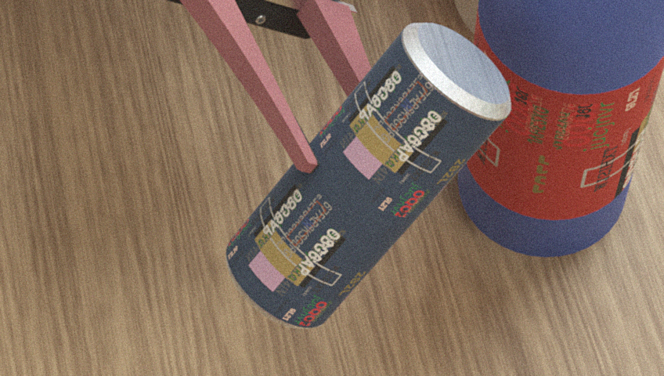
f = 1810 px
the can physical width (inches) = 2
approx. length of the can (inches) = 6
